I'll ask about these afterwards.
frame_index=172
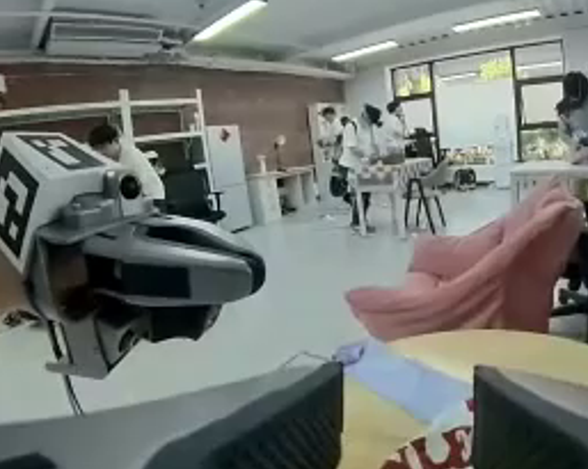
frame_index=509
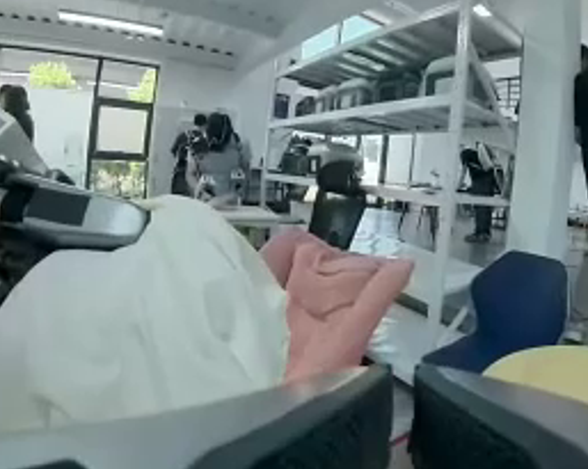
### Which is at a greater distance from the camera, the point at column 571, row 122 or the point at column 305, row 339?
The point at column 571, row 122

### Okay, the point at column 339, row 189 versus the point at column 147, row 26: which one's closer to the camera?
The point at column 339, row 189

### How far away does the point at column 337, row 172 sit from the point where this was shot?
1.73 m

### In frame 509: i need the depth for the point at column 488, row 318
1.32 m

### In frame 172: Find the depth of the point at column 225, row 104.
5.34 m

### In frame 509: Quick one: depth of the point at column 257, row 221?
2.36 m

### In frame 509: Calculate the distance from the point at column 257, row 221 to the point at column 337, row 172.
0.81 m

